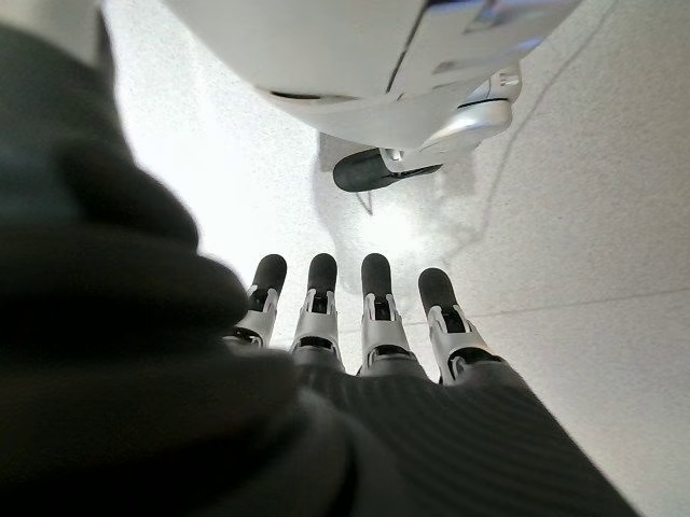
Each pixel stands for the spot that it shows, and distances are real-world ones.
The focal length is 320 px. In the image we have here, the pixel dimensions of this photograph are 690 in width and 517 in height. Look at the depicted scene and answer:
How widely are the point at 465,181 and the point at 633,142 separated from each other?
0.987ft

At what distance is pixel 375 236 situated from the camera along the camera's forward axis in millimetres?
543

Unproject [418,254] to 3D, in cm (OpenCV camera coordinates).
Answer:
(17.6, -1.4, 55.0)

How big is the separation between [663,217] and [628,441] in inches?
16.38

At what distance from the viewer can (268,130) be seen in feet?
1.70

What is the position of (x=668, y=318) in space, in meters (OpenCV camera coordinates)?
(0.636, 0.100, 0.557)

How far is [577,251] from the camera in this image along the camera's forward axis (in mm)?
549

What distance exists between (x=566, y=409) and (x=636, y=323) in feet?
0.65

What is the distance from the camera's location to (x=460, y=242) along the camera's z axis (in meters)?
0.55

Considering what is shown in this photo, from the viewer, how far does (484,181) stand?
54.3cm

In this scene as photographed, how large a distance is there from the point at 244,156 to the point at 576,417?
745mm

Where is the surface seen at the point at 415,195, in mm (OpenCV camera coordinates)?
(169, -116, 546)

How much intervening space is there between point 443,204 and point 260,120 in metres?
0.34

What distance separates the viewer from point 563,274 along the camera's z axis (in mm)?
552

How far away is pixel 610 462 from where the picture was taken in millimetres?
578

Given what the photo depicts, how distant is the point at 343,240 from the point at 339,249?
0.054 feet

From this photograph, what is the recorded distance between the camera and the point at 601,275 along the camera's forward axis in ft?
1.81

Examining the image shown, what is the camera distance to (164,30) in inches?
19.72
